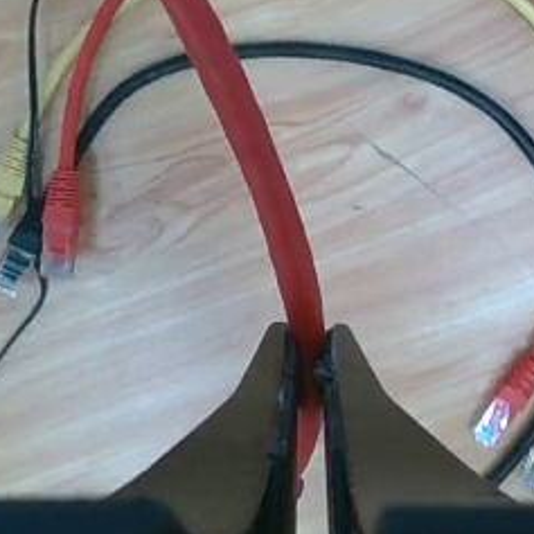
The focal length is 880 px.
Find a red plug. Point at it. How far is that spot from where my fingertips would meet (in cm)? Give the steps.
Where the fingertips would meet: pixel (315, 352), depth ≈ 14.9 cm
Red plug: pixel (64, 197), depth ≈ 34.0 cm
Forward = object depth − fingertip depth = 34.0 − 14.9 = 19.1 cm
Right of the fingertips ≈ -9.9 cm
Down from the fingertips ≈ -3.4 cm
Straight-line distance = √(forward² + right² + down²) = √(19.1² + (-9.9)² + (-3.4)²) = 21.8 cm
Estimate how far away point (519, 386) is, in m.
0.367
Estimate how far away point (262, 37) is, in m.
0.350
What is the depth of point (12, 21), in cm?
34.7
